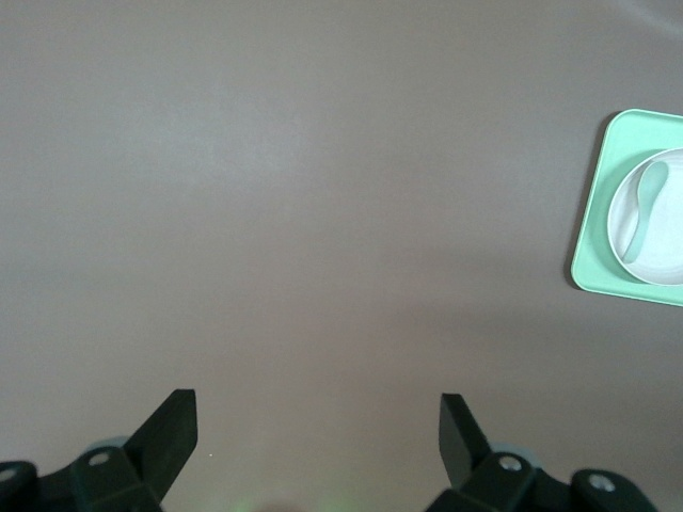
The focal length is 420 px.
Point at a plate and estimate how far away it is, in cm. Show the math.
Location: (657, 266)
Edge pixels: (645, 160), (645, 282)
Apparent size = 282 - 160 = 122 px
Physical size ~ 17.5 cm
Depth = focal length * physical size / apparent size = 420 * 17.5 / 122 = 60.2 cm
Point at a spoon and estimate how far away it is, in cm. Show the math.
Location: (653, 178)
Edge pixels: (623, 261), (660, 161)
Apparent size = sqrt((660 - 623)**2 + (261 - 161)**2) = 107 px
Physical size ~ 14.7 cm
Depth = focal length * physical size / apparent size = 420 * 14.7 / 107 = 57.7 cm
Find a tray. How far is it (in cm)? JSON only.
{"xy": [638, 133], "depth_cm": 58.7}
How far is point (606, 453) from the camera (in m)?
0.659
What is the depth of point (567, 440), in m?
0.658
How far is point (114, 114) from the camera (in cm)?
60.3
